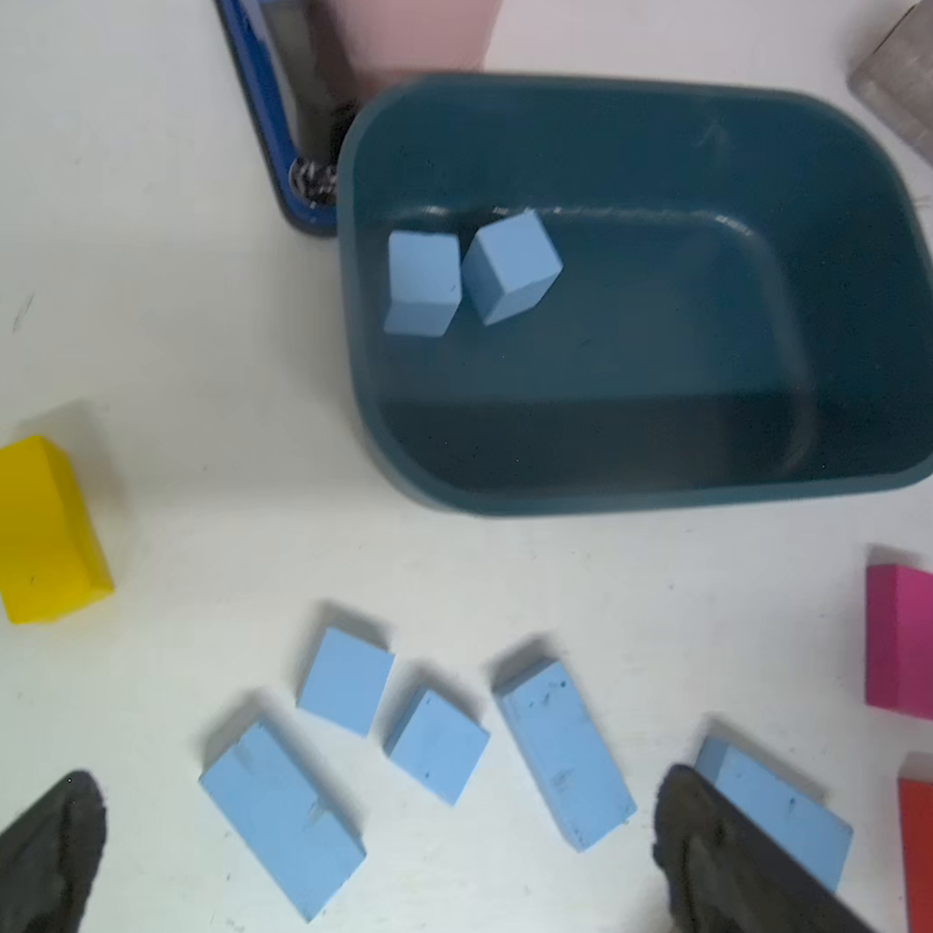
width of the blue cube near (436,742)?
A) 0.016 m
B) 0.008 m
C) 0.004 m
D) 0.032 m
D) 0.032 m
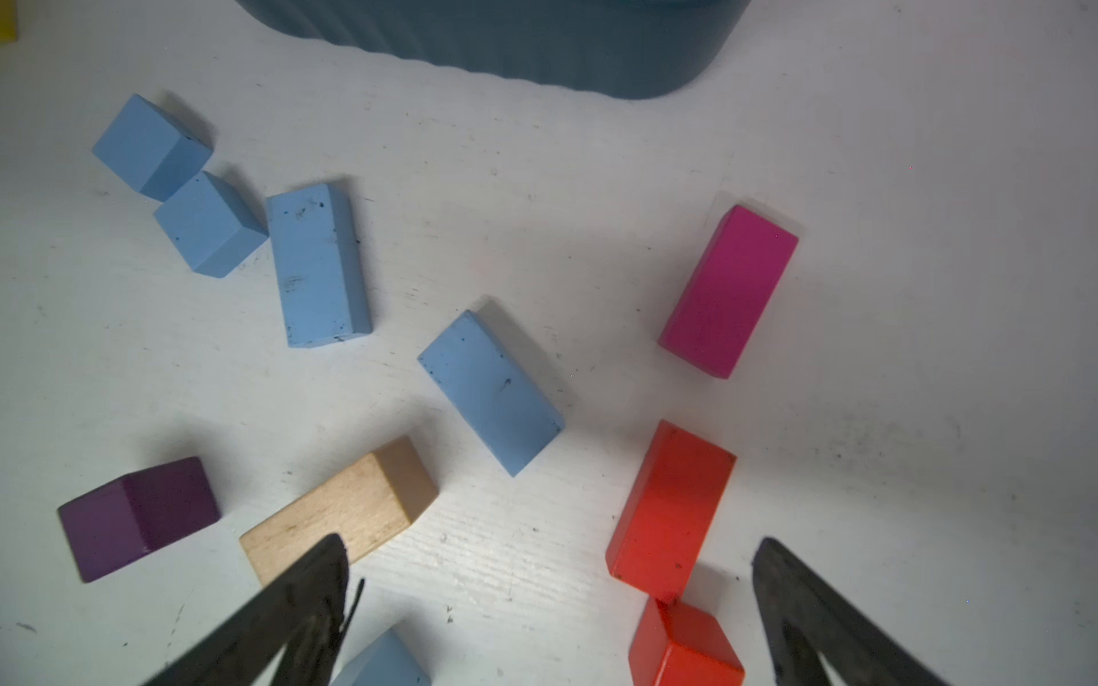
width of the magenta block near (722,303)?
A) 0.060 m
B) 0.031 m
B) 0.031 m
